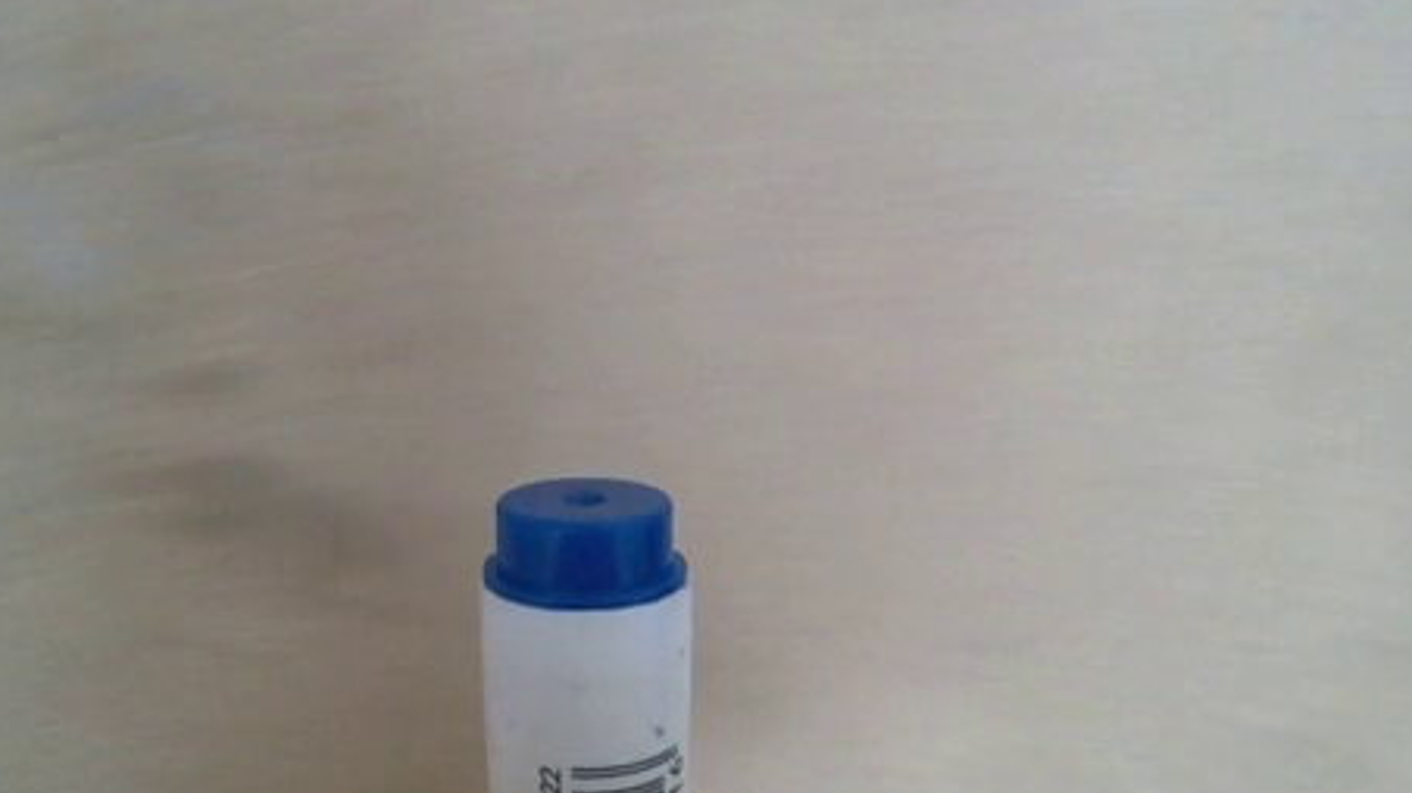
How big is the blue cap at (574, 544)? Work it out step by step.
Actual size ≈ 1.1 cm
Endpoints: (495, 544), (673, 544)
Apparent size = 673 - 495 = 178 px
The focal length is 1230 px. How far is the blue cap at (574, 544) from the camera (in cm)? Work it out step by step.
Depth = focal length × actual size / apparent size = 1230 × 1.1 / 178 = 7.6 cm
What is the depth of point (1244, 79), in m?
0.112
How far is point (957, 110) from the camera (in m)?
0.106
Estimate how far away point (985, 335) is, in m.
0.110
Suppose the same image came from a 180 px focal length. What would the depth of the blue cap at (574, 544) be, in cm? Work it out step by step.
Depth = focal length × actual size / apparent size = 180 × 1.1 / 178 = 1.1 cm
